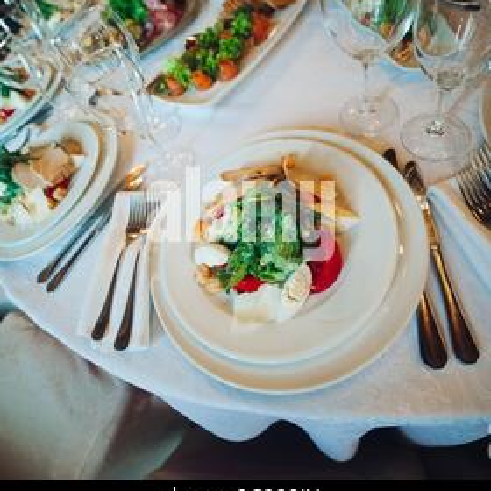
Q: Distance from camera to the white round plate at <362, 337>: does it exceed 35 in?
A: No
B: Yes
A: A
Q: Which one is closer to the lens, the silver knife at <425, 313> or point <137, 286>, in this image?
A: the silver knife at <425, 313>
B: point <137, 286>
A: A
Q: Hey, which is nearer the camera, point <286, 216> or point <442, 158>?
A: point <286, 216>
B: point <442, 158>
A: A
